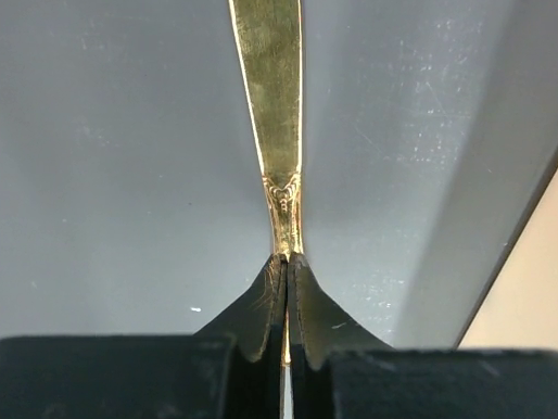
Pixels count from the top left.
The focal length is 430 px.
> Depth to the spot at pixel x=311, y=303, please. A rough figure will do. Don't use digits.
Four inches.
> Camera distance of the spot at pixel x=128, y=258? A rough figure will do. Don't use digits.
Seven inches.
> Which is closest to the camera between the spot at pixel x=428, y=317 and the spot at pixel x=49, y=156?
The spot at pixel x=49, y=156.
> Which lies at a shorter distance from the camera: the spot at pixel x=489, y=38 or the spot at pixel x=554, y=213?
The spot at pixel x=489, y=38.
> What is the depth value of the spot at pixel x=284, y=108? A rough figure will do. Don't use digits.
Five inches.
> How far is it from the spot at pixel x=428, y=317 over to the spot at pixel x=128, y=258? A rough figure will do. Don't use digits.
Five inches.
